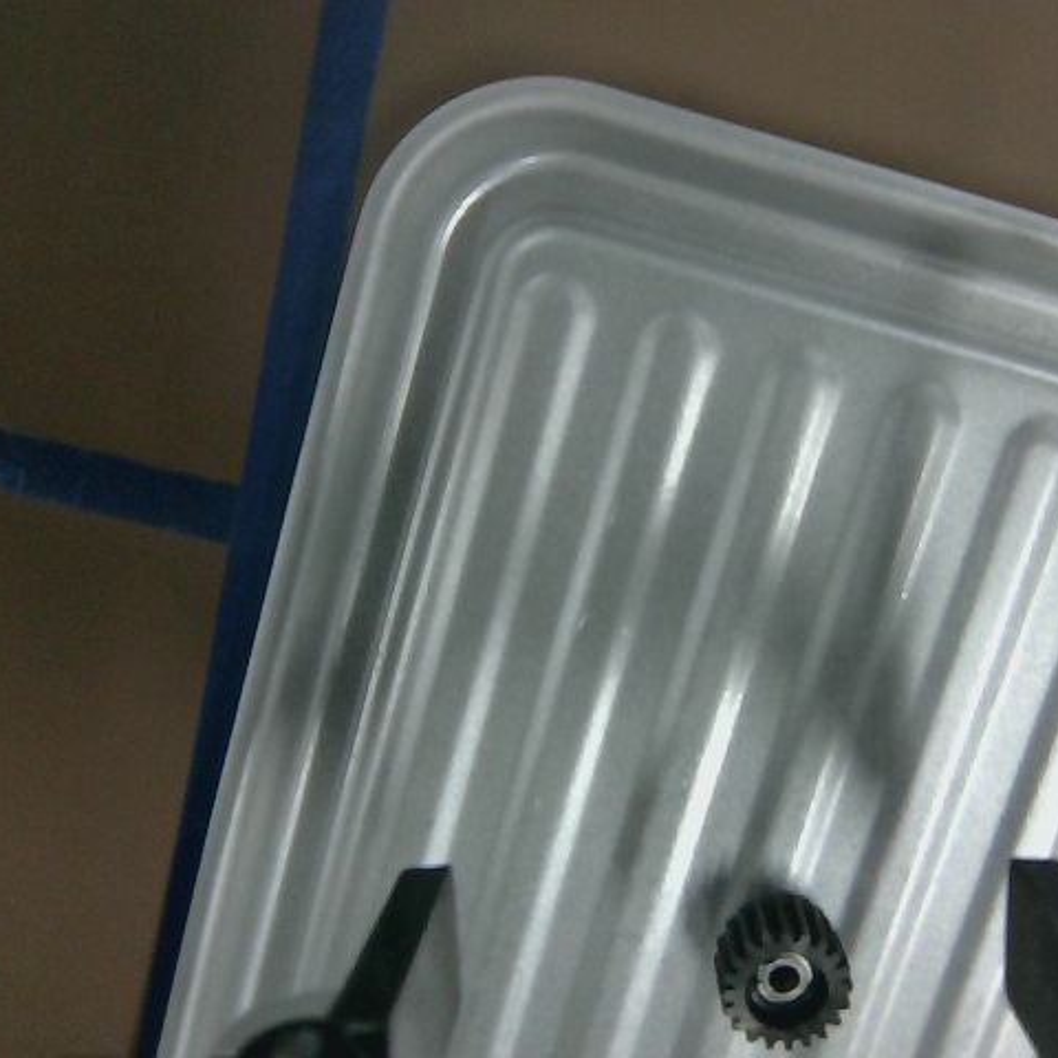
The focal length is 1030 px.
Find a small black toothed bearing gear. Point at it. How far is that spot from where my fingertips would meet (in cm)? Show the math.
Where the fingertips would meet: pixel (725, 898), depth ≈ 16.0 cm
Small black toothed bearing gear: pixel (781, 959), depth ≈ 16.5 cm
Ahead = object depth − fingertip depth = 16.5 − 16.0 = 0.5 cm
Right of the fingertips ≈ 0.9 cm
Down from the fingertips ≈ 1.2 cm
Total distance = √(ahead² + right² + down²) = √(0.5² + 0.9² + 1.2²) = 1.6 cm
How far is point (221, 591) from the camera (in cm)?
17.0
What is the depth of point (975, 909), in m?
0.173
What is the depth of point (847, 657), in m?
0.168
